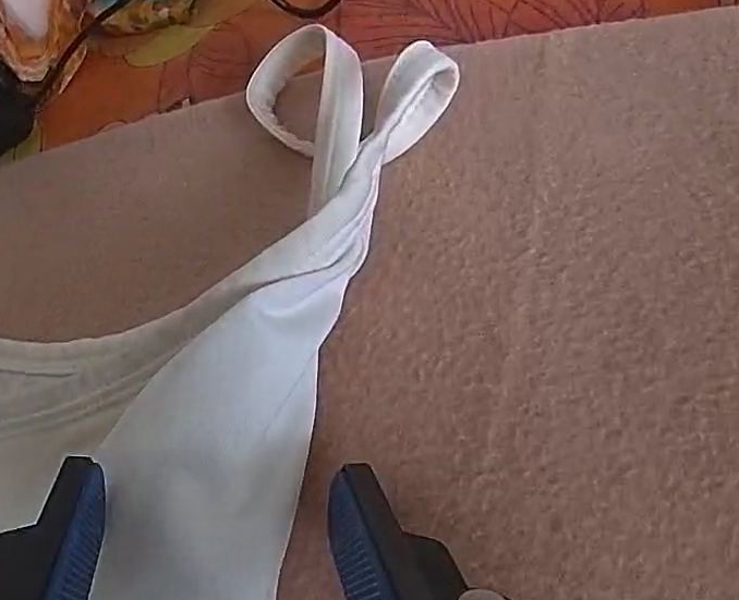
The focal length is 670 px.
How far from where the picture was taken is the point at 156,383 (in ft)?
0.404

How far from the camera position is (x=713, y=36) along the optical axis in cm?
14.4

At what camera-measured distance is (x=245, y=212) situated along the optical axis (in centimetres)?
17.8

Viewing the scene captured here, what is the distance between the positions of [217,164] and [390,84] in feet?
0.240

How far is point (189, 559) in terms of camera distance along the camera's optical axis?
0.366ft

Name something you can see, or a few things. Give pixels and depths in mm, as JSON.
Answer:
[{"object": "blanket", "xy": [689, 362], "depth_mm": 114}]

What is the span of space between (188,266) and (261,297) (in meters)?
0.059

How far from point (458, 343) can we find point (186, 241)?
3.47 inches

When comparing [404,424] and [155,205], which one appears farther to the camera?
[155,205]

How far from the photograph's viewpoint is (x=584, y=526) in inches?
4.24

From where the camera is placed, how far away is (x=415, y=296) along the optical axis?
0.474ft

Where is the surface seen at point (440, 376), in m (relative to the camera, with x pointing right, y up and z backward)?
(0.014, -0.015, -0.133)

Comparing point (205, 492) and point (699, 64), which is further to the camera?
point (699, 64)

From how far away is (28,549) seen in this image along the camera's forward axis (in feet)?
0.274

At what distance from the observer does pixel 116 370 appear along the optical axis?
16.0 centimetres

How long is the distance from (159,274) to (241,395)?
0.072 metres

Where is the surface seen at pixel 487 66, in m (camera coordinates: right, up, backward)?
(0.033, 0.060, -0.168)

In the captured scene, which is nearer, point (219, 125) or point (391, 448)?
point (391, 448)
